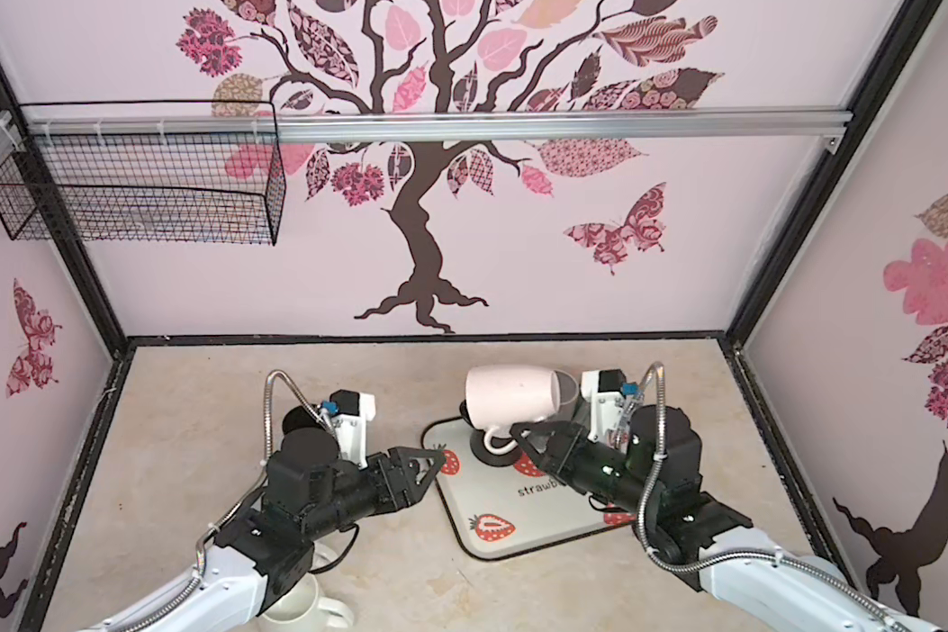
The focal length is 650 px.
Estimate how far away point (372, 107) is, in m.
0.945
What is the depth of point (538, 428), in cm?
78.3
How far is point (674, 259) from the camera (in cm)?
118.5
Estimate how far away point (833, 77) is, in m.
0.926
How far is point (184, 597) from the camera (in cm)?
52.6
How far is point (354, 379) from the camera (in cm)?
118.3
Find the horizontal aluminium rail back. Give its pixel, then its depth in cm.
(813, 125), 94.4 cm
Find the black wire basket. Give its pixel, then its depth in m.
(231, 193), 0.830 m
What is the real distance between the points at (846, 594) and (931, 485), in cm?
46.3
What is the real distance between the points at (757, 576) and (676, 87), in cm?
71.1
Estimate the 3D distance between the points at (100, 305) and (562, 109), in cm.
83.5
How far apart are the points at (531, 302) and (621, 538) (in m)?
0.480
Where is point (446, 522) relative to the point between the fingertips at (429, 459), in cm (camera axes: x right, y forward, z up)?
3.2, 18.2, -11.1
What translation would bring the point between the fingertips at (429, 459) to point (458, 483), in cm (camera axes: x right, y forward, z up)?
5.7, 24.8, -6.0
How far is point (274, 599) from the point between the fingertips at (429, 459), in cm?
26.3
